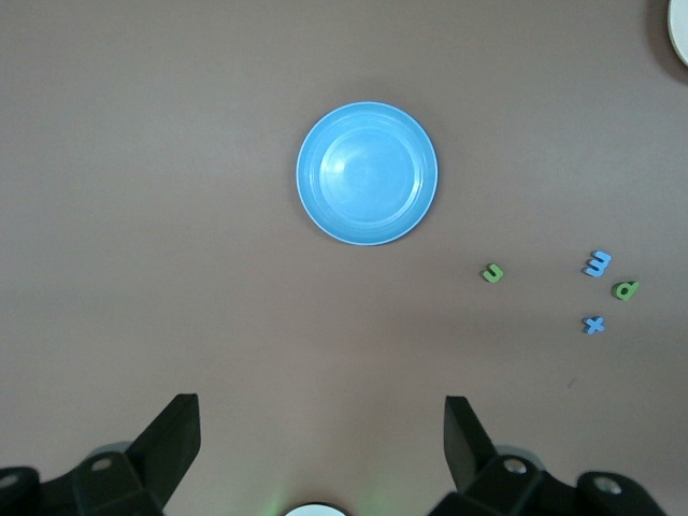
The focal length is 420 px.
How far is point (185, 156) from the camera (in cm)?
61.8
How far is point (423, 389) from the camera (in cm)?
66.1
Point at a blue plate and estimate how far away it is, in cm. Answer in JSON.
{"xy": [367, 166], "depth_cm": 60.3}
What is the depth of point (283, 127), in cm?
60.6
